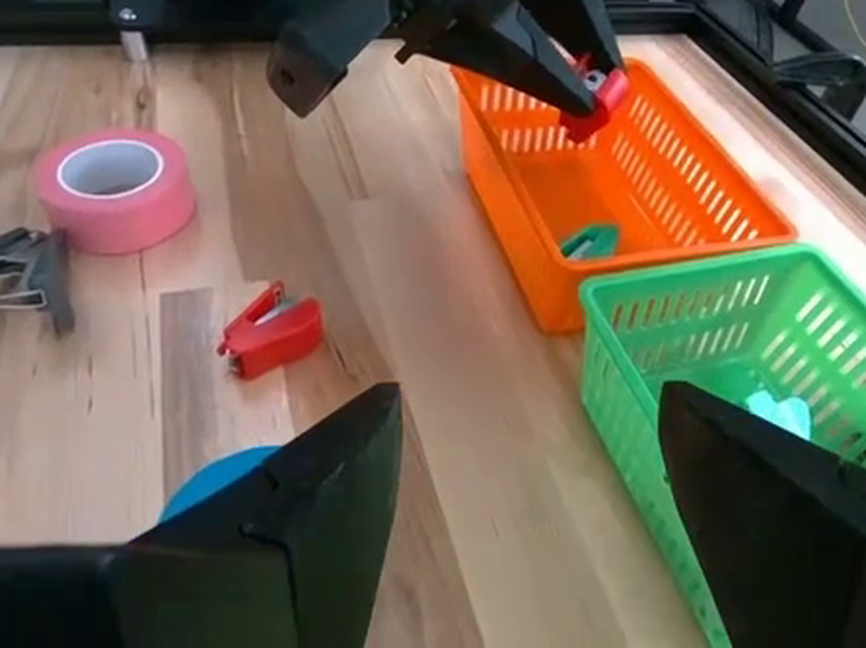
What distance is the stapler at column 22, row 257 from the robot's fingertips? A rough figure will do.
24 cm
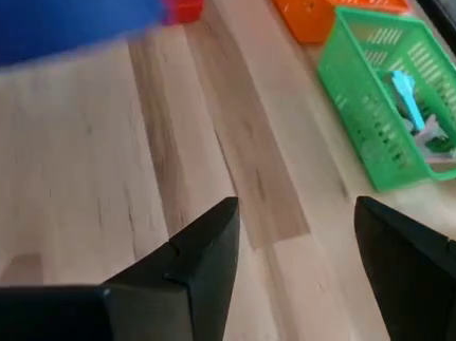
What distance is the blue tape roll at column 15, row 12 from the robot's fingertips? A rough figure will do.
9 cm
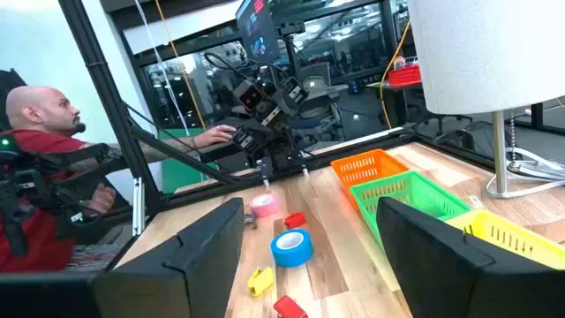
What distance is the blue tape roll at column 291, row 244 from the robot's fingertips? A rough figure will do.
35 cm
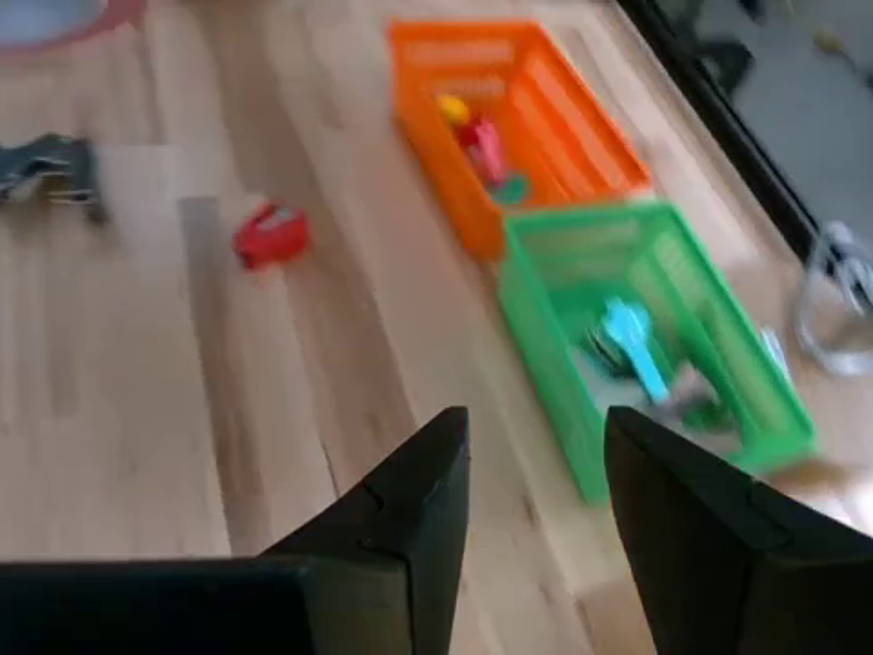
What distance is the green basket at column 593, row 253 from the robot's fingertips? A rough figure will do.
24 cm
